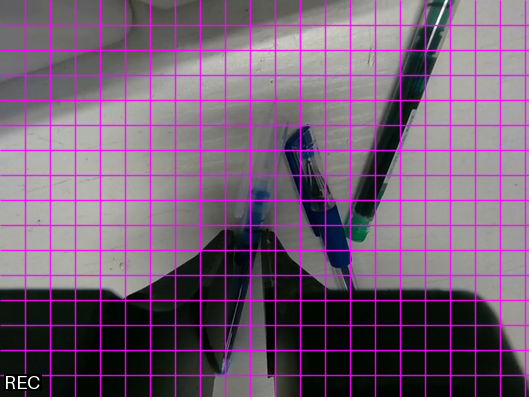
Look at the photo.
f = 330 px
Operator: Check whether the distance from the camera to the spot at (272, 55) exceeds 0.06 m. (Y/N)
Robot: Y
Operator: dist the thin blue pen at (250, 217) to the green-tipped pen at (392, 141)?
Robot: The distance separating the thin blue pen at (250, 217) and the green-tipped pen at (392, 141) is roughly 0.067 m.
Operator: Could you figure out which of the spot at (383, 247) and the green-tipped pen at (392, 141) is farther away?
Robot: Of the two, the spot at (383, 247) and the green-tipped pen at (392, 141), the farther is the spot at (383, 247).
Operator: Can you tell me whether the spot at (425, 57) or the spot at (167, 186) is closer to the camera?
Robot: Looking at the spot at (425, 57) and the spot at (167, 186), the camera sits closer to the spot at (425, 57).
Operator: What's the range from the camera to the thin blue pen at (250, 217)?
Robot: The z-distance from the camera to the thin blue pen at (250, 217) is 0.143 m.
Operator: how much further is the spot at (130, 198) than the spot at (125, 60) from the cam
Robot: Measured from the camera, the spot at (130, 198) sits behind the spot at (125, 60) by 0.022 m.
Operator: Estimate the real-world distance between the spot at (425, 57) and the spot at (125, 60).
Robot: distance from the spot at (425, 57) to the spot at (125, 60) is roughly 0.110 m
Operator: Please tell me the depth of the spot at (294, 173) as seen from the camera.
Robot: Seen from the camera, the spot at (294, 173) lies at a depth of 0.135 m.
